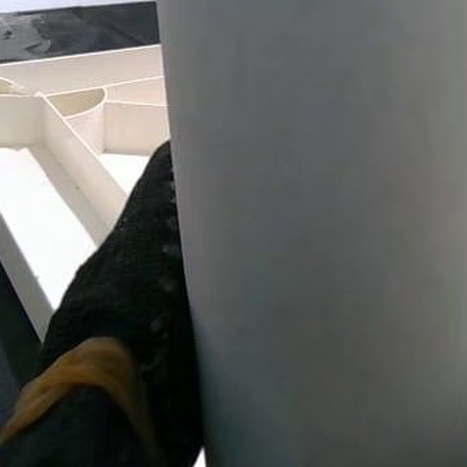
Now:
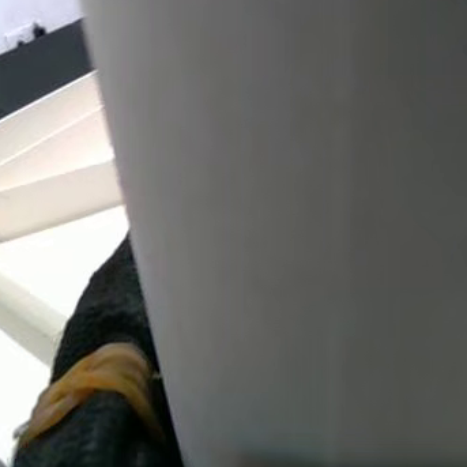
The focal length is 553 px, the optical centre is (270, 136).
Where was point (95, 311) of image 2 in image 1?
on the gripper
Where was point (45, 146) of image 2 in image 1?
hidden
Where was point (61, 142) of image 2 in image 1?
hidden
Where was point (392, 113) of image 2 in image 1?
out of view
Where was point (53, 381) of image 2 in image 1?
on the gripper
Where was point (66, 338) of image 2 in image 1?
on the gripper
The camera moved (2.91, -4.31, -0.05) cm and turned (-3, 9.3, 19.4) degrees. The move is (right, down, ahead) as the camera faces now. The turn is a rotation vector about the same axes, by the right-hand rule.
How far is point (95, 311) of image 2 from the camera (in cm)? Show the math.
Match in image 1: it moves with the camera, so can't triangulate
Depth ≈ 6.6 cm
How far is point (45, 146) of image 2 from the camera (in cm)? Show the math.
Match in image 1: hidden, so can't triangulate
Depth ≈ 32.2 cm
